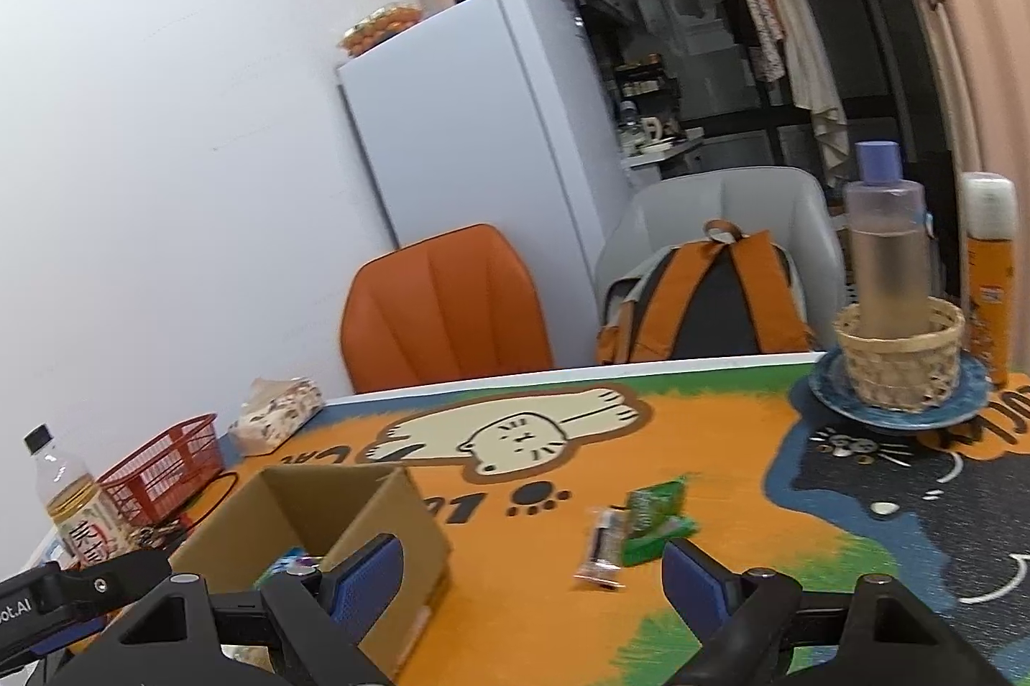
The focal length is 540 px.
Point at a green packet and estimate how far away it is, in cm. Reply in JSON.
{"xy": [643, 549], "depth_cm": 33.0}
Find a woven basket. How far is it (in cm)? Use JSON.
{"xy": [911, 373], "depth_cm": 31.8}
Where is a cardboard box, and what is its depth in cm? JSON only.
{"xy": [324, 510], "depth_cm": 38.8}
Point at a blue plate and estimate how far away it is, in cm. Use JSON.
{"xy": [831, 386], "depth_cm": 38.9}
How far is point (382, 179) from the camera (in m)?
1.245
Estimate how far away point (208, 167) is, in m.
0.870
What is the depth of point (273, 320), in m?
1.037
